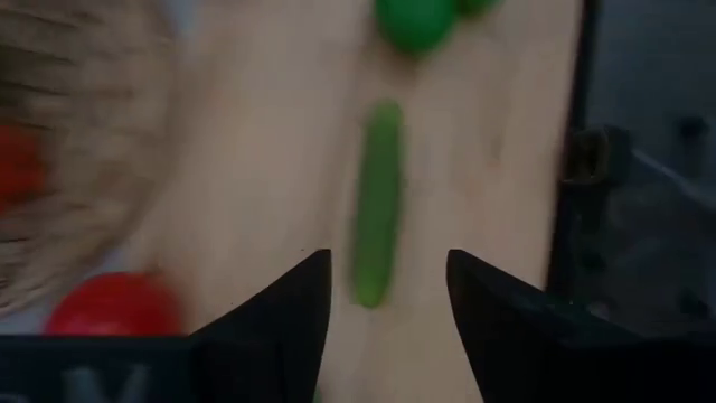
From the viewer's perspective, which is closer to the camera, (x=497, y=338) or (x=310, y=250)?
(x=497, y=338)

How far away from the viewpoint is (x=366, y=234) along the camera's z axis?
28.5 cm

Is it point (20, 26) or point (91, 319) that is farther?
point (20, 26)

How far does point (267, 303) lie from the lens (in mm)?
70

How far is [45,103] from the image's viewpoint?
283mm

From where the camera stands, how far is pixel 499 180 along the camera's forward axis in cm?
34.3

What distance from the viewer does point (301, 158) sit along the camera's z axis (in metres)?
0.318

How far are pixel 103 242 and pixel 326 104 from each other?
0.213m

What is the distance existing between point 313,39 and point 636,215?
33.8 cm

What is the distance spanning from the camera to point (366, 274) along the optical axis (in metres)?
0.280

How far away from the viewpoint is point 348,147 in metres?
0.325

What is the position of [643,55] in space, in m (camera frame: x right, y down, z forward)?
(0.292, -0.154, 0.370)

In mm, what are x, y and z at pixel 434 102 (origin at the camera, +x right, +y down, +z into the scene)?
(70, -97, 341)

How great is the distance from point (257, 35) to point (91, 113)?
151 millimetres

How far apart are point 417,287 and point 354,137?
145 mm

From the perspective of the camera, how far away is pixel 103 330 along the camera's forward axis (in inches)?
8.60

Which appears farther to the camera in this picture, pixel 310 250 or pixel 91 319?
pixel 310 250

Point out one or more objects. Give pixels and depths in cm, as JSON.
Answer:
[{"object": "cucumber", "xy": [379, 202], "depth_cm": 28.9}]
